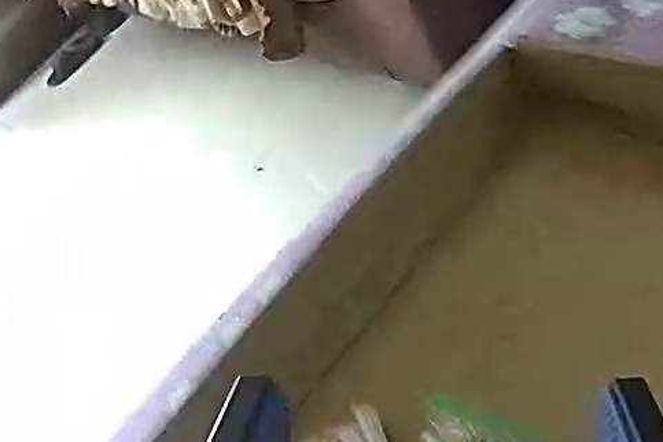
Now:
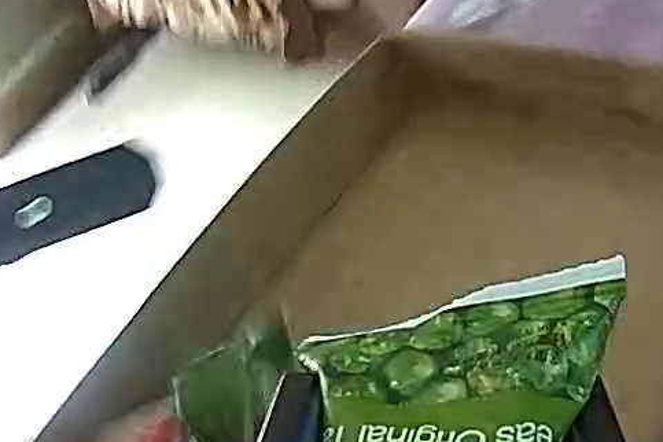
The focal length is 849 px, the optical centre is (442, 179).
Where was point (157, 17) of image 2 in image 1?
[126, 0]
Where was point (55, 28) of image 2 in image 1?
[19, 6]
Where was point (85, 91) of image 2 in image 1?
[47, 73]
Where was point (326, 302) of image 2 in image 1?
[452, 344]
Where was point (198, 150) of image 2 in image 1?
[165, 140]
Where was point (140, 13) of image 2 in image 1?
out of view
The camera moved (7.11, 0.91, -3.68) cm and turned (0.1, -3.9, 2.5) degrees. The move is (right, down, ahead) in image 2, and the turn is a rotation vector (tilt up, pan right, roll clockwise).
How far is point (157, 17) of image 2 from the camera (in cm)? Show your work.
Match in image 1: (126, 0)
Lens distortion: too large to triangulate
Estimated depth ≈ 232.8 cm
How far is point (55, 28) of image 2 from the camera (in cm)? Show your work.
Match in image 1: (19, 6)
Lens distortion: too large to triangulate
Estimated depth ≈ 283.9 cm
